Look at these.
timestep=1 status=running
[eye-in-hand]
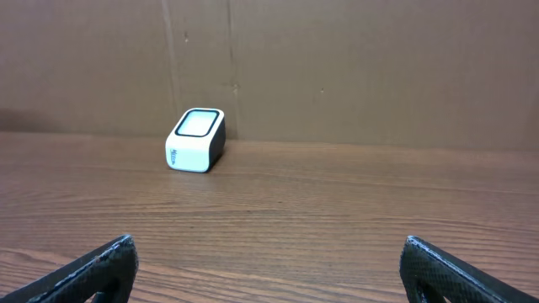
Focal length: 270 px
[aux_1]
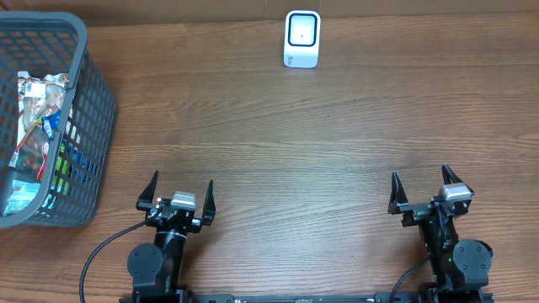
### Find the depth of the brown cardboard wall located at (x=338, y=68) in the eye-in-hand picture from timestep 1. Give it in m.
0.565

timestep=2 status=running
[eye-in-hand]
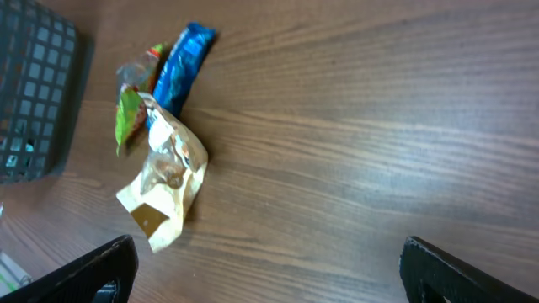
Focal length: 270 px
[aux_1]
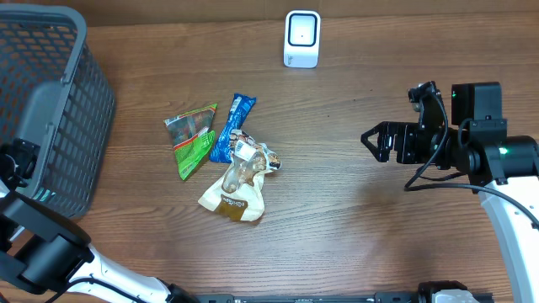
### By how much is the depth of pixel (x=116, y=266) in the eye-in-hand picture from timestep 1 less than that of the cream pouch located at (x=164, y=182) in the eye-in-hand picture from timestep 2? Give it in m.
0.312

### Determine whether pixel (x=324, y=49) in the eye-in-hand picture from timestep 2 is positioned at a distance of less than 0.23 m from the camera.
no

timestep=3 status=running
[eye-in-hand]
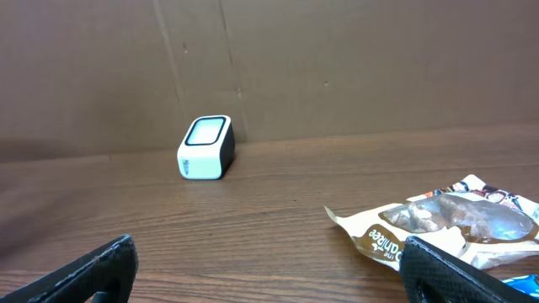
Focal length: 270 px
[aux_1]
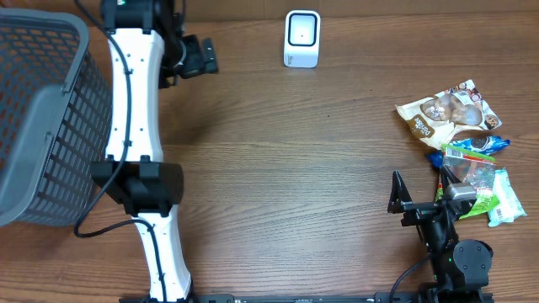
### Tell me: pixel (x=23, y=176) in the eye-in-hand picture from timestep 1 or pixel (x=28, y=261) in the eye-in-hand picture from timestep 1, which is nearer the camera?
pixel (x=28, y=261) in the eye-in-hand picture from timestep 1

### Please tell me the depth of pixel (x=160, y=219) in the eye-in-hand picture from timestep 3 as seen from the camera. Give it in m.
0.435

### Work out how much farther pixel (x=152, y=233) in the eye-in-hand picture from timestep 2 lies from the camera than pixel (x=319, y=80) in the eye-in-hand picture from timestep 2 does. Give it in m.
0.064

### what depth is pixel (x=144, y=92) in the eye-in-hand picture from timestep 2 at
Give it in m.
0.448

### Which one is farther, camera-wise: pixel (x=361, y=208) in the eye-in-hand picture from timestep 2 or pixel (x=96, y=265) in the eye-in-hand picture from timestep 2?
pixel (x=361, y=208) in the eye-in-hand picture from timestep 2

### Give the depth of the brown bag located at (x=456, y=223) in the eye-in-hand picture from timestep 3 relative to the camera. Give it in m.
0.287

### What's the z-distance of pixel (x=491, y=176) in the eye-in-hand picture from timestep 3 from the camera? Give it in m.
0.401

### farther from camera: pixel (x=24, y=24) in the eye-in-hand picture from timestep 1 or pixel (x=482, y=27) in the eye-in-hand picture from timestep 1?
pixel (x=24, y=24) in the eye-in-hand picture from timestep 1

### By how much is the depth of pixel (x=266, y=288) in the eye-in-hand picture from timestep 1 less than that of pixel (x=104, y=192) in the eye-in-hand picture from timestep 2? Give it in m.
0.239

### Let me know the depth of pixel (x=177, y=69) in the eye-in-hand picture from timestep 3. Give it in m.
0.615

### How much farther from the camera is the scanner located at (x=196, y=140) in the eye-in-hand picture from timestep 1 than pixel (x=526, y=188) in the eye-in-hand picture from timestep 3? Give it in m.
0.137

